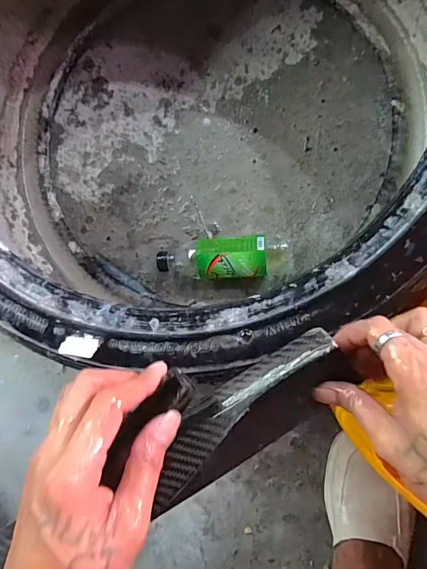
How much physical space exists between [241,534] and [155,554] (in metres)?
0.133

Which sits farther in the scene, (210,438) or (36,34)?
(36,34)

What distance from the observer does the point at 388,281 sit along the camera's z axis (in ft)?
0.999

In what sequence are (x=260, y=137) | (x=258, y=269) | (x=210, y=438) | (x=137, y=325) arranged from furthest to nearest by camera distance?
1. (x=260, y=137)
2. (x=258, y=269)
3. (x=137, y=325)
4. (x=210, y=438)

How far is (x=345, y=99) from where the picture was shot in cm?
57.0

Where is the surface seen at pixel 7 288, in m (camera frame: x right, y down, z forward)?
(-0.183, 0.003, 0.355)

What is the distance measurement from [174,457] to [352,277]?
0.188 metres

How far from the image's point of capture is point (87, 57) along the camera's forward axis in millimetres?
637

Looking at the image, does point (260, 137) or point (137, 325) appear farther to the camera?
point (260, 137)

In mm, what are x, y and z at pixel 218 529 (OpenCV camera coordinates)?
(7, 352, 573)

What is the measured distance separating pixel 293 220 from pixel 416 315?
0.317 m

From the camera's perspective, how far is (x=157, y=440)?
0.243 meters

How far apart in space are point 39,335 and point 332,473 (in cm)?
41.2

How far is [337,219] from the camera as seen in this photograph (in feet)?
1.832

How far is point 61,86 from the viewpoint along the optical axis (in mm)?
621

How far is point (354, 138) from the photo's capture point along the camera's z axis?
22.17 inches

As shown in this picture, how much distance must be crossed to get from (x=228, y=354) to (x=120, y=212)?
369 mm

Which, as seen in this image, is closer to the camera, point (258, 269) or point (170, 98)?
point (258, 269)

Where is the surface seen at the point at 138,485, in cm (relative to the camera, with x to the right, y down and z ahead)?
(-4.3, 11.5, 22.9)

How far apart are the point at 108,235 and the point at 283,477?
439mm

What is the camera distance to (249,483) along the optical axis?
1.862 ft

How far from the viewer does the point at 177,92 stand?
0.609m

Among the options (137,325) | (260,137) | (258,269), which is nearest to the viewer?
(137,325)
